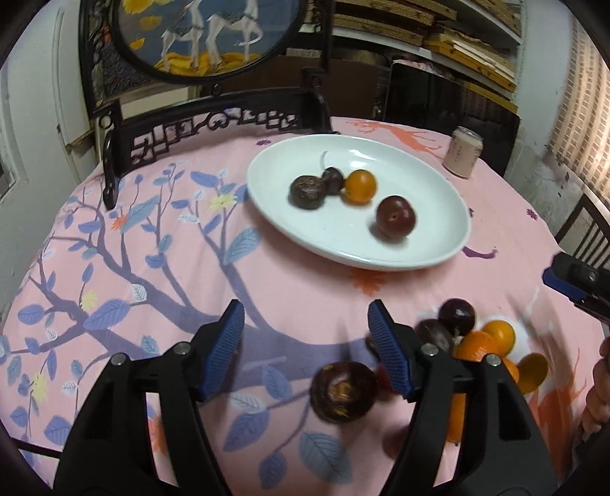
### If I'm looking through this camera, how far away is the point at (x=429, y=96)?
It's about 34.4 inches away.

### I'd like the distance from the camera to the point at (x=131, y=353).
Maybe 4.8 inches.

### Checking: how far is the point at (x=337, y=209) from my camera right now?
Roughly 9.6 inches from the viewpoint.

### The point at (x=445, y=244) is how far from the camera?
It's 8.0 inches away.

